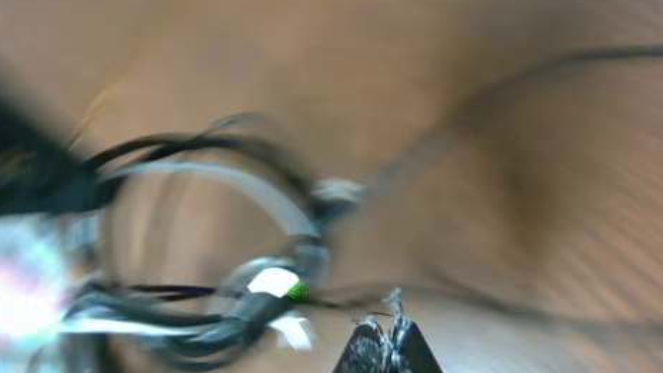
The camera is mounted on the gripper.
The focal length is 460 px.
If you stretched a string from point <455, 86> straight to point <491, 2>, how long would it be? I need it in inches. Just the number. Answer: 3.1
Quick one: depth of point <491, 2>? I need it in inches. Just the number. Answer: 15.0
Could you tell me how far apart point <602, 237> and point <537, 151> really are? I need it in inches. Just the number. Answer: 3.0
farther from camera: point <19, 135> than point <537, 151>? Answer: Nope
Checking: how far is point <591, 312> from my camera right now? I need it in inches. Just the number. Answer: 10.2
Between point <591, 312> and point <19, 135>, how far is it? I need it in inches. Just the number. Answer: 11.8
I need to know if point <383, 125> is closer than 10 inches to the camera. Answer: Nope
Which one is closer to the lens, point <455, 86> or point <602, 237>, in this image? Answer: point <602, 237>
